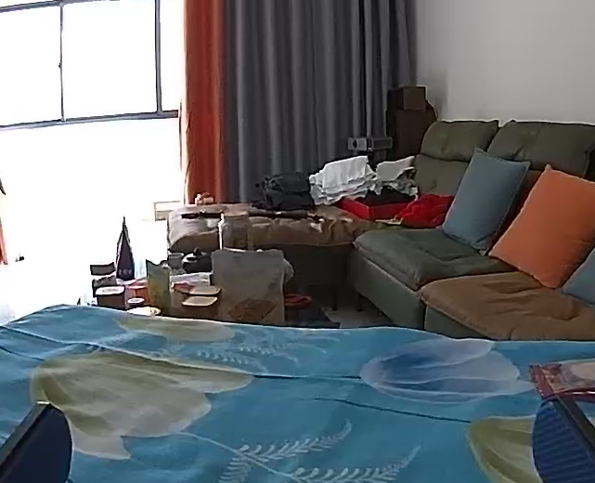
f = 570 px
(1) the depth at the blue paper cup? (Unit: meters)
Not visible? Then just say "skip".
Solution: skip
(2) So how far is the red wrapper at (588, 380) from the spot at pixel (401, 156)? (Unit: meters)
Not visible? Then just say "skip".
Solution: 3.38 m.
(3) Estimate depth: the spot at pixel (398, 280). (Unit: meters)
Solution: 2.07 m.
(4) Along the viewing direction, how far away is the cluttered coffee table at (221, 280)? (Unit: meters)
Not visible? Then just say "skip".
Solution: 1.27 m.
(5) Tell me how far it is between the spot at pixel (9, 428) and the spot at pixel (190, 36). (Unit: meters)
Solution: 3.66 m.
